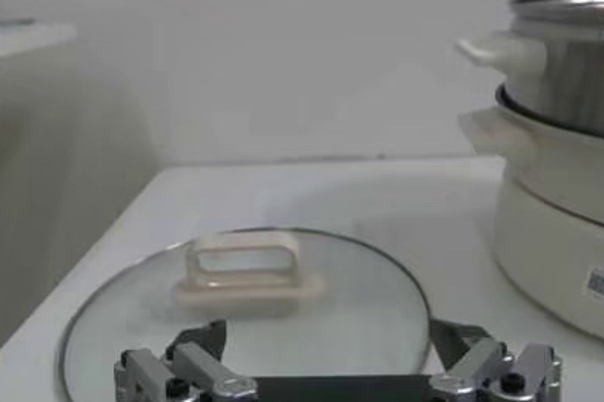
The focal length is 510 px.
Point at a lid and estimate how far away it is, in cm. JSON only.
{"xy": [320, 303], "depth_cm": 40.5}
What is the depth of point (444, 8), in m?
0.645
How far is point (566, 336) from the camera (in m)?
0.355
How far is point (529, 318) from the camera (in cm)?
37.7
